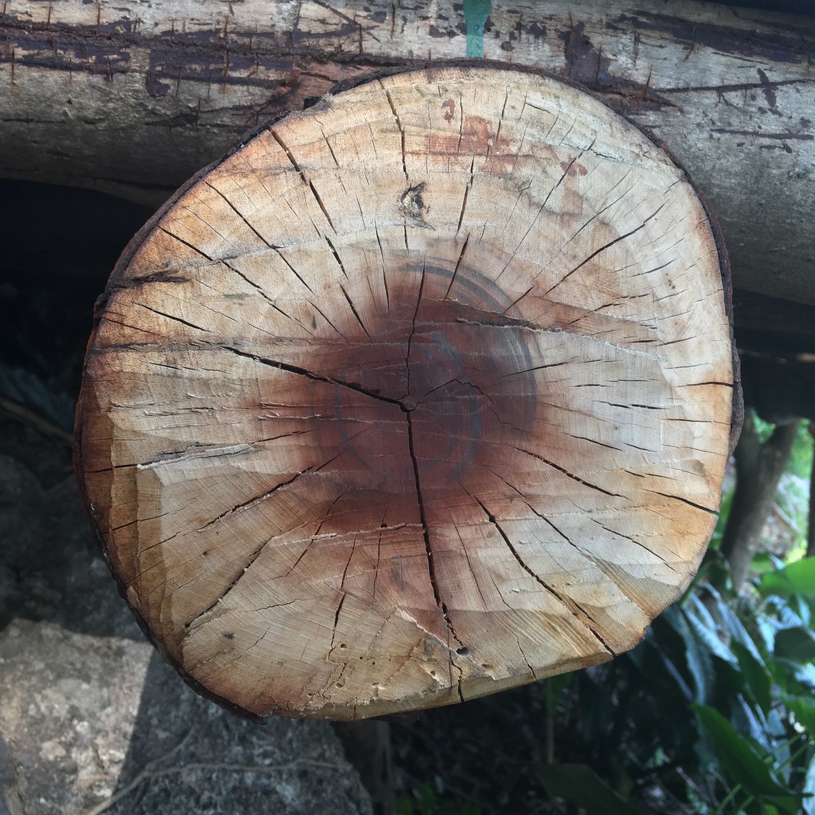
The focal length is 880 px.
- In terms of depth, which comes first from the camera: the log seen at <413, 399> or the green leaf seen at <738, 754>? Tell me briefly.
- The log is in front.
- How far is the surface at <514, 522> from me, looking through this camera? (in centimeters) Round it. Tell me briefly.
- 54 centimetres or so.
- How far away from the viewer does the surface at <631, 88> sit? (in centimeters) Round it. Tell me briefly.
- 69 centimetres, roughly.
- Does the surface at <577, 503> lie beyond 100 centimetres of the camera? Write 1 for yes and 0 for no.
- 0
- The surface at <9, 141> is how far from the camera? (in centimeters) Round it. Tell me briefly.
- 69 centimetres, roughly.
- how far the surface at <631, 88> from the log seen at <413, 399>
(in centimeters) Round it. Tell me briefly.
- Roughly 34 centimetres.
